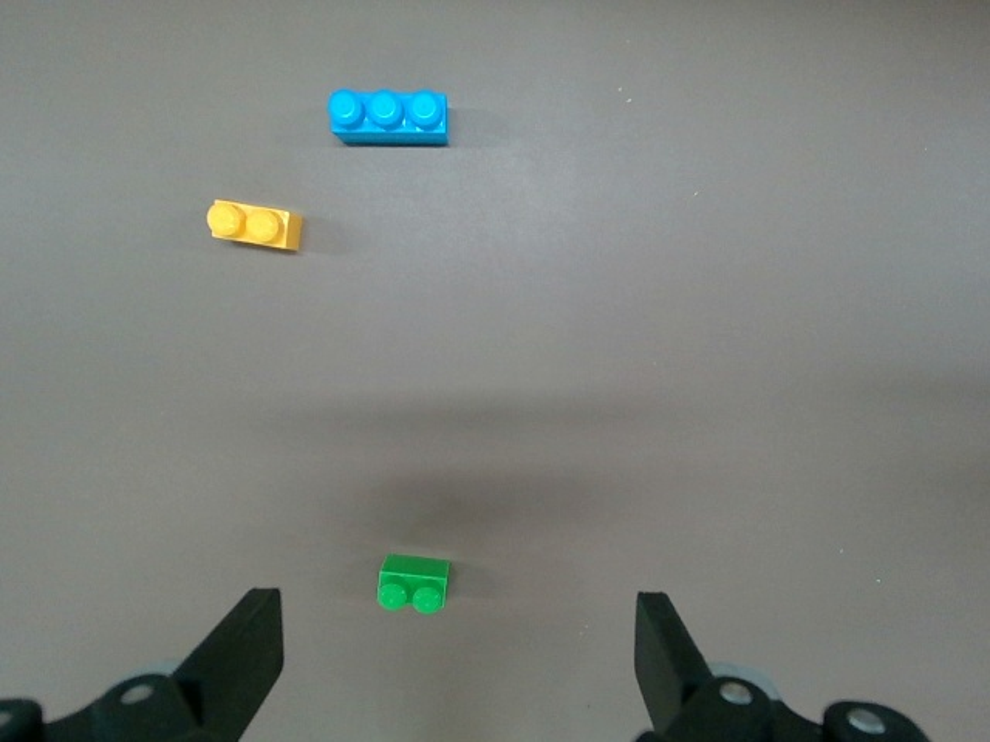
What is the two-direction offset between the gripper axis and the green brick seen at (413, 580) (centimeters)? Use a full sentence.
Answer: To line the gripper up with the green brick seen at (413, 580) in its own frame, it should move 7.1cm to the left and 16.2cm down.
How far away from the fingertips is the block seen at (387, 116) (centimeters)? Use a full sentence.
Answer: Right now, the block seen at (387, 116) is 41.5cm from the gripper tips.
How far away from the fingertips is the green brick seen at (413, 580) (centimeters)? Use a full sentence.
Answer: Right now, the green brick seen at (413, 580) is 42.1cm from the gripper tips.
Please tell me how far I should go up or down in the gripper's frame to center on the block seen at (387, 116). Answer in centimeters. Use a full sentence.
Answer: For the arm to point straight at the block seen at (387, 116), its up/down shift in the tool frame is 24.0cm up.
